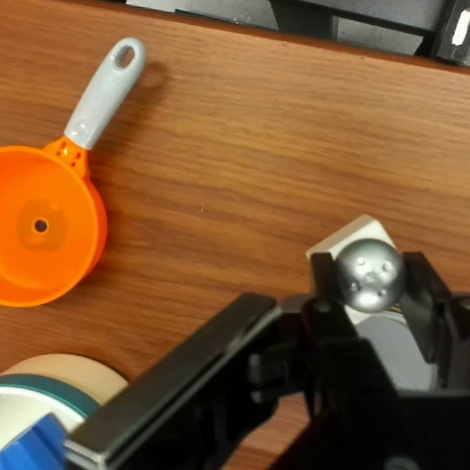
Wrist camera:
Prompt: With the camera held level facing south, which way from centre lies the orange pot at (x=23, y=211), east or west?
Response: east

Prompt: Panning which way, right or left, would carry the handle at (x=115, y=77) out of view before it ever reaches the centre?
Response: right

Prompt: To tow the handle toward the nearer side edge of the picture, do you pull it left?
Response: yes

